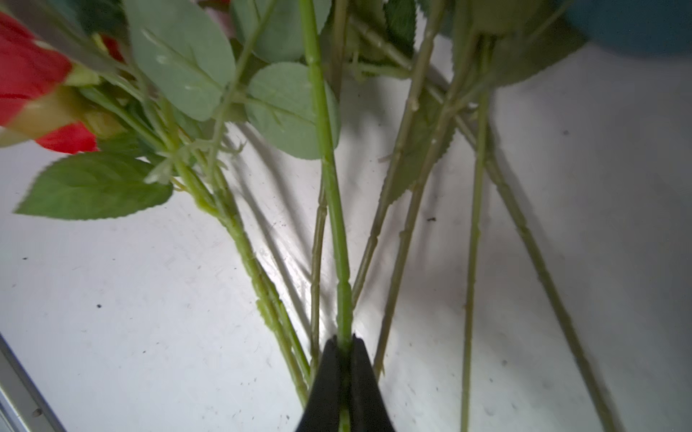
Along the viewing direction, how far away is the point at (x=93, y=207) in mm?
98 millimeters
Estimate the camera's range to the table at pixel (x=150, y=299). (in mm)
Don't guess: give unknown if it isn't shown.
150 millimeters
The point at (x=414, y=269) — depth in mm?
119 millimeters
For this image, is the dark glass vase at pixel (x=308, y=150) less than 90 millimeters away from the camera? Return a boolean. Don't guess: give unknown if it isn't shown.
unknown
